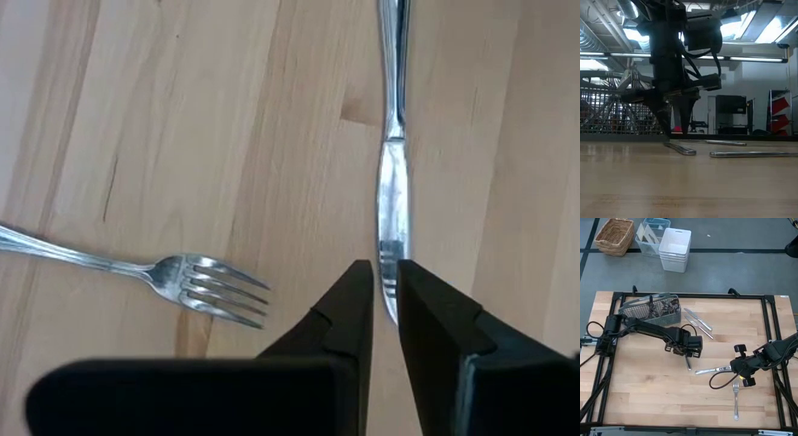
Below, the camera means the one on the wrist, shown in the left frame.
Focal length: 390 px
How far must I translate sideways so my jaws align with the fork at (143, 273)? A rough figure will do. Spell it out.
left: one hundred nineteen millimetres
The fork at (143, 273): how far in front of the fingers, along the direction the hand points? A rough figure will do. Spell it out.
eighty-eight millimetres
